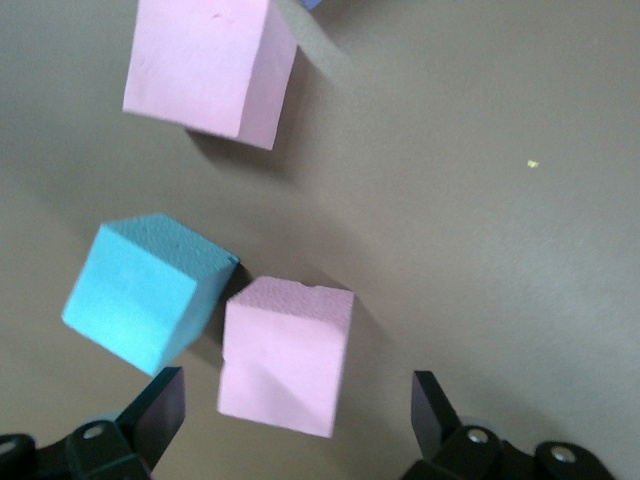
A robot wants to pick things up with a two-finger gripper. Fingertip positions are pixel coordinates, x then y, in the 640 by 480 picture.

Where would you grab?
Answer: [[223, 324], [365, 377]]

